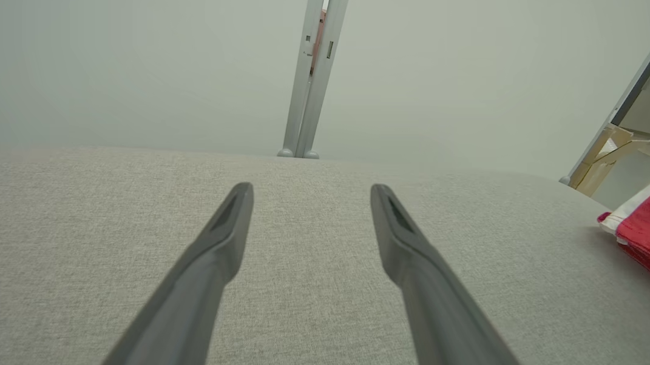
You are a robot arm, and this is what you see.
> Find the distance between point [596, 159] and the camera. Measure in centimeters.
109.9 cm
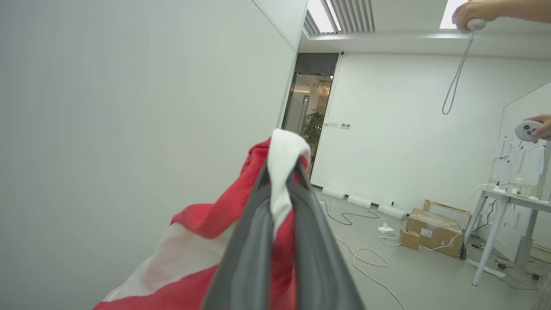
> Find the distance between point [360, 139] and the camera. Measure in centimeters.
340.8 cm
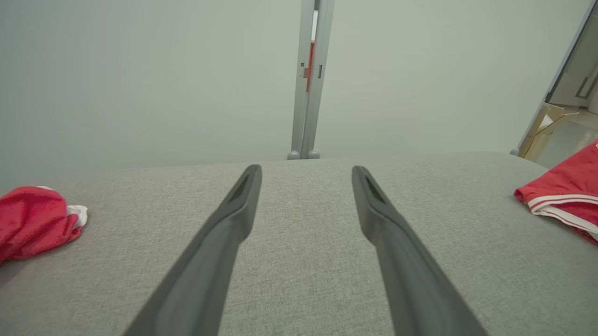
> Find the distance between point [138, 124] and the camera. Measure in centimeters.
57.5 cm
